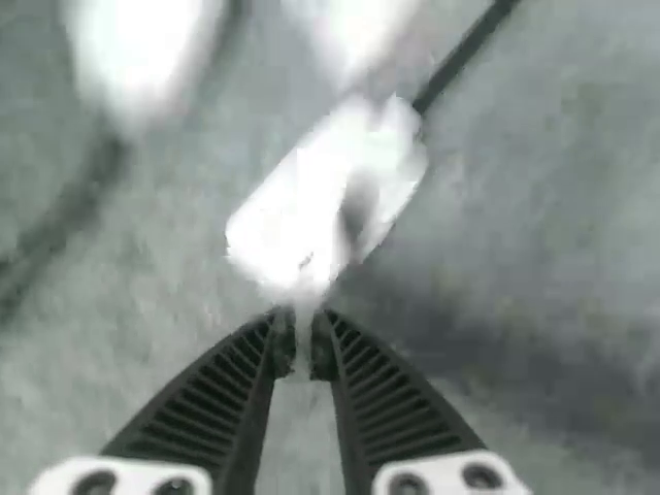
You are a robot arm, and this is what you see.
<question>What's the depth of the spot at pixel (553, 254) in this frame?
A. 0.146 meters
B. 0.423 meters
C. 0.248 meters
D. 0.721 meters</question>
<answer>A</answer>
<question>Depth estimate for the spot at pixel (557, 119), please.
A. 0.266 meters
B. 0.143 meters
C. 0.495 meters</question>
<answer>B</answer>
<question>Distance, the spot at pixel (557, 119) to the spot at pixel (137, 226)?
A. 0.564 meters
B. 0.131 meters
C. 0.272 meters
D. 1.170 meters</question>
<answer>B</answer>
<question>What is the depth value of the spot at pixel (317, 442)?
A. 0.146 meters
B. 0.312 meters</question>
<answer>A</answer>
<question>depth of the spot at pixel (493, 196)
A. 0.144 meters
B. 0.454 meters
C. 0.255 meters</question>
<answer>A</answer>
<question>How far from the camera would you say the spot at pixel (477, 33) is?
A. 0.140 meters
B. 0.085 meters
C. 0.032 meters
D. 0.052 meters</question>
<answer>A</answer>
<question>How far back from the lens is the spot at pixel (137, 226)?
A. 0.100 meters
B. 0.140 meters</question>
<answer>B</answer>
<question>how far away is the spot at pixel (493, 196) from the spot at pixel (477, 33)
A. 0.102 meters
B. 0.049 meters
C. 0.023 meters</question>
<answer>B</answer>
